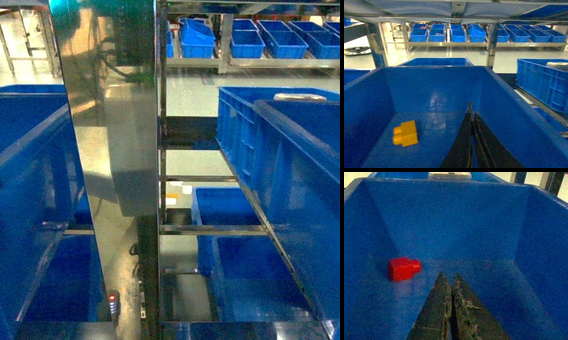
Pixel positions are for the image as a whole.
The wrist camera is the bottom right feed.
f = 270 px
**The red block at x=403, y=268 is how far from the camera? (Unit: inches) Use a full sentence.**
The depth of the red block at x=403, y=268 is 19.2 in.

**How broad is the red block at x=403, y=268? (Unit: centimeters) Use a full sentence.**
Side to side, the width of the red block at x=403, y=268 is about 4.2 cm.

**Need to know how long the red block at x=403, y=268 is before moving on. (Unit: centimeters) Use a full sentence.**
Based on the photo, the length of the red block at x=403, y=268 is estimated at 6.3 cm.

